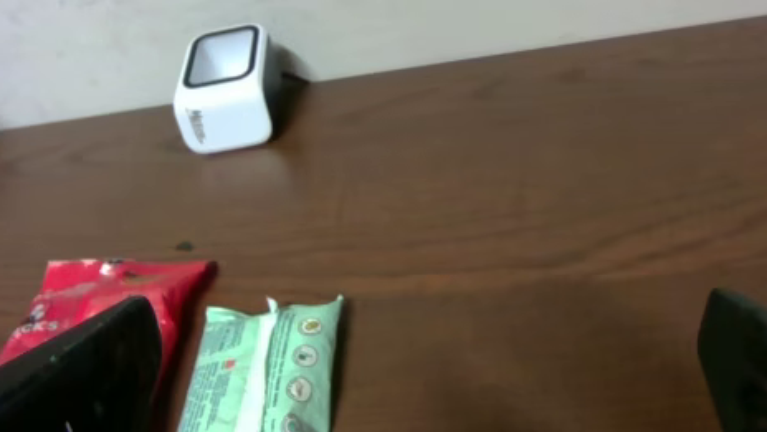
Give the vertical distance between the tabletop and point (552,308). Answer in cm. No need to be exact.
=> Approximately 0 cm
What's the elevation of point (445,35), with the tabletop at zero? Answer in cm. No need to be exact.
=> Approximately 3 cm
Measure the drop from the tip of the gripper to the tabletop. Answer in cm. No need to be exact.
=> Approximately 16 cm
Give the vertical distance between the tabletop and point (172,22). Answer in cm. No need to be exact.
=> Approximately 10 cm
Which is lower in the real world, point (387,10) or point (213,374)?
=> Point (213,374)
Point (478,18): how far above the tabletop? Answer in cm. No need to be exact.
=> Approximately 4 cm
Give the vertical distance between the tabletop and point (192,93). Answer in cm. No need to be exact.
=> Approximately 6 cm
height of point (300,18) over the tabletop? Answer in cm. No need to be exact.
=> Approximately 8 cm
